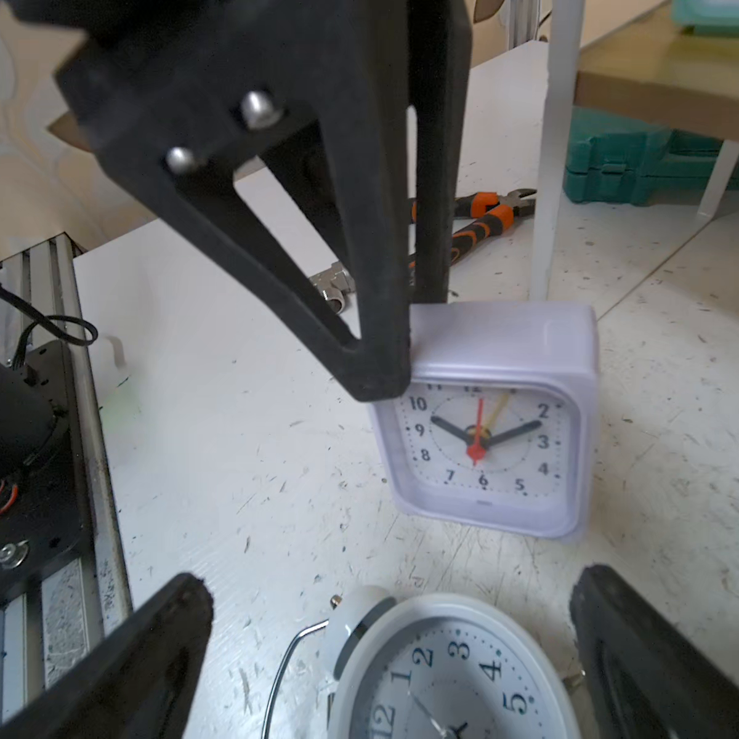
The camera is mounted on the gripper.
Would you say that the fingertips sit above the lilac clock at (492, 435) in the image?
no

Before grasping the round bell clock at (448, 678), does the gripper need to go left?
no

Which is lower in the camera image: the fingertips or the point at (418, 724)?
the point at (418, 724)

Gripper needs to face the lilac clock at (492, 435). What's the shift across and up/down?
0.030 meters right; 0.018 meters up

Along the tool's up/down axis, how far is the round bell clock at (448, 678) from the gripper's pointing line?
0.069 meters down

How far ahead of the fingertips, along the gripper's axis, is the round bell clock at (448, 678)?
approx. 0.021 meters

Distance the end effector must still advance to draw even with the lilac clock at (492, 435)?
approx. 0.033 meters

